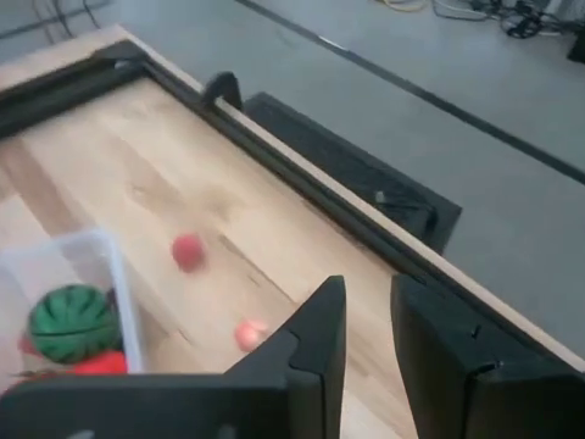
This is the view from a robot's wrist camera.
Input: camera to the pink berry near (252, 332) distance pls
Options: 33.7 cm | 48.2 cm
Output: 33.7 cm
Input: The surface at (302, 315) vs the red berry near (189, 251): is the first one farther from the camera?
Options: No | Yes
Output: No
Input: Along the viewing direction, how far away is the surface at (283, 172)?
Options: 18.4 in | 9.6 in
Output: 18.4 in
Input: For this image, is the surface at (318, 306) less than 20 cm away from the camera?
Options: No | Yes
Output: Yes
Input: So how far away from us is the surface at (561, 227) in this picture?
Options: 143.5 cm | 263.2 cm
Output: 143.5 cm
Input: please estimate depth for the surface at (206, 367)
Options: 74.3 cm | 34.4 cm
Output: 34.4 cm
